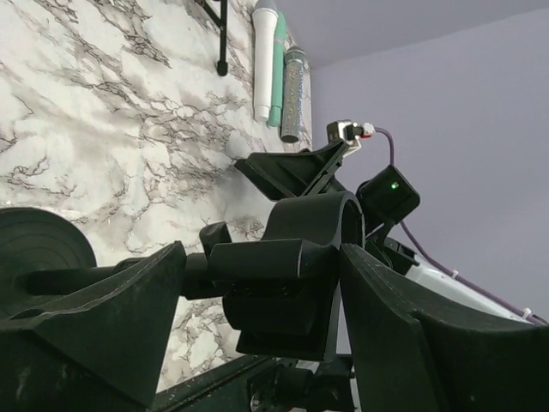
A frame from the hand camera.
Q1. Please estimate how far the spot at [220, 283] lies from the seemingly empty stand clip seen at [310, 221].
A1. 2.0in.

Q2. If I drew a straight line from the spot at [31, 273] to the spot at [381, 305], how long would it be?
A2. 9.8in.

Q3. How far are the spot at [93, 305] and the spot at [44, 239] from each other?
A3. 8.5in.

